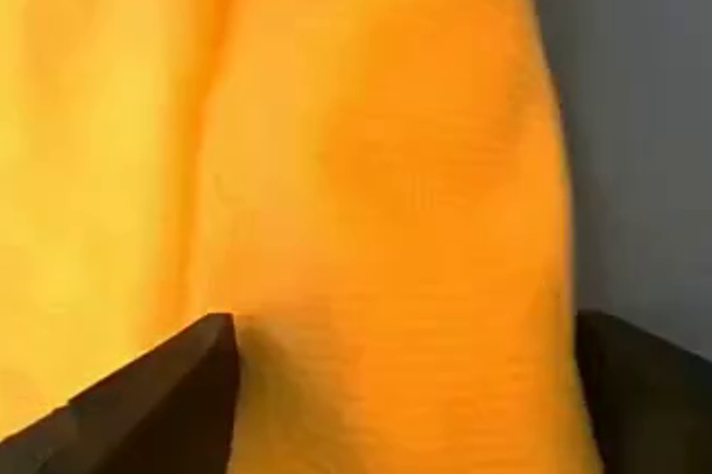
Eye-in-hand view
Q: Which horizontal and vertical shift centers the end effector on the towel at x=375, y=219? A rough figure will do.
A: Left by 4 millimetres, up by 18 millimetres.
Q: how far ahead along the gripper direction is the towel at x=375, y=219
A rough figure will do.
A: 10 millimetres.
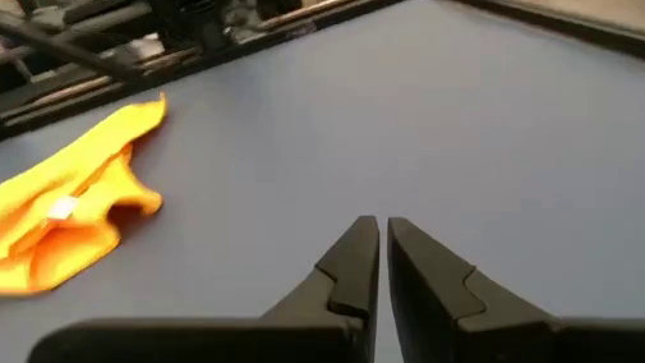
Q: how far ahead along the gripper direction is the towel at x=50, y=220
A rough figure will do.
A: 205 millimetres.
